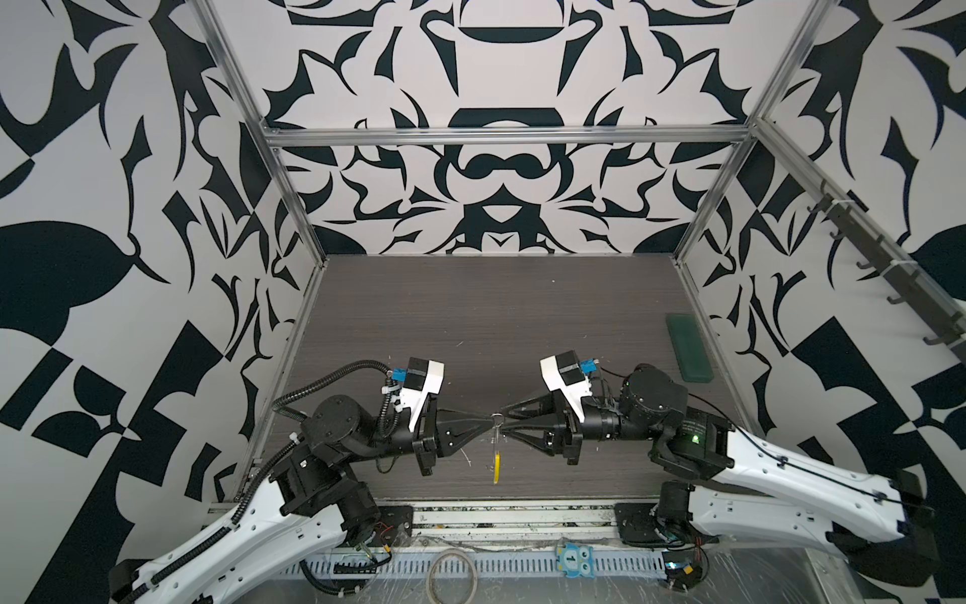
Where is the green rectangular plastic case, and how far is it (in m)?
(688, 338), 1.031 m
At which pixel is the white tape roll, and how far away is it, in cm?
(429, 580), 68.1 cm
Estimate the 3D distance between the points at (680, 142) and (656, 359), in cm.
56.5
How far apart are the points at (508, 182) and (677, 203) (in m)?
0.511
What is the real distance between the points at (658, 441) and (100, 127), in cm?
89.2
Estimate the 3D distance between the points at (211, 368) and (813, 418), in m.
1.184
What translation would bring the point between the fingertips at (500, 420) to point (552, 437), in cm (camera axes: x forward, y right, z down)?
-2.2, 6.7, 1.5
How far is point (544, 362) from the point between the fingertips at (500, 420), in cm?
11.2
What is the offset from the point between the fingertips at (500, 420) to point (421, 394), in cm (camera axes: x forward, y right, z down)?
-4.7, -10.0, -4.8
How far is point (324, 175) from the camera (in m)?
1.037
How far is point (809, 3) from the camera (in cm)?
75.5
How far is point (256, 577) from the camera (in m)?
0.539
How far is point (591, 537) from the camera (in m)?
0.746
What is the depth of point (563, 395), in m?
0.469
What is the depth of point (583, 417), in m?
0.485
